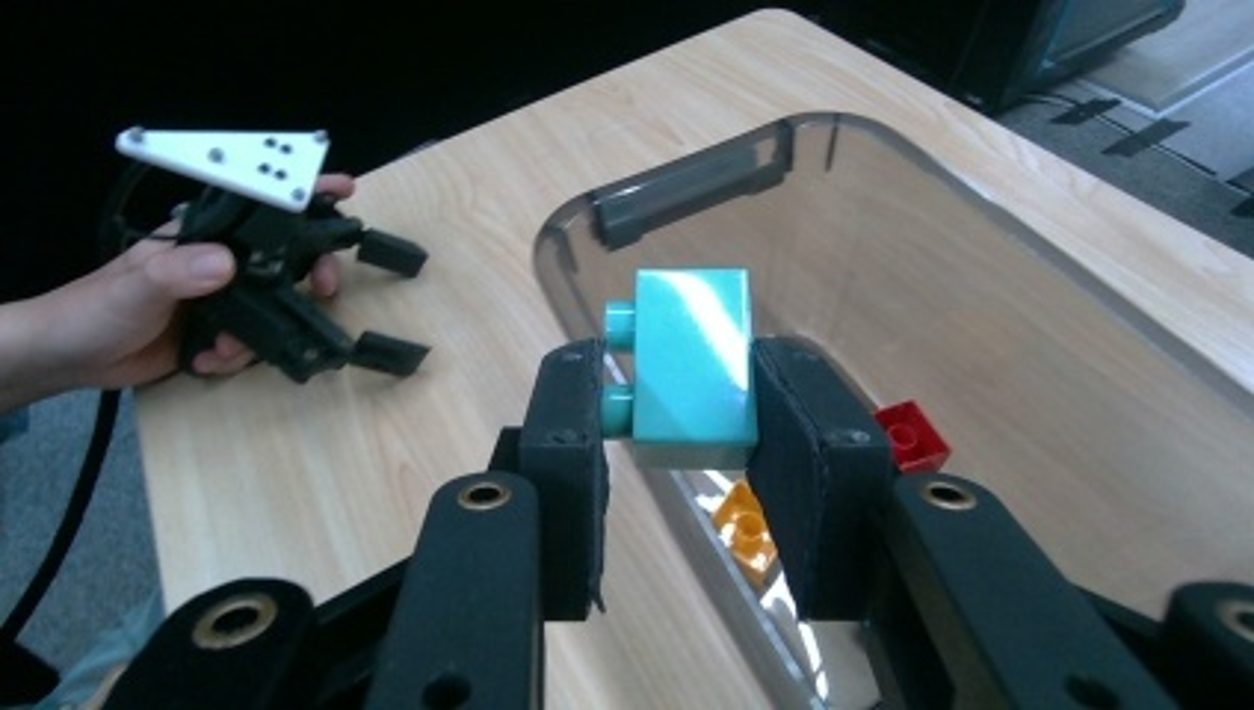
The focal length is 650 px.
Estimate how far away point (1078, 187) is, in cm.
42.1
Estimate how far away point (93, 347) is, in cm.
32.2
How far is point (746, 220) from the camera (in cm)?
30.4
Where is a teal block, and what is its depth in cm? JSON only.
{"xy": [684, 409], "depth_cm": 9.3}
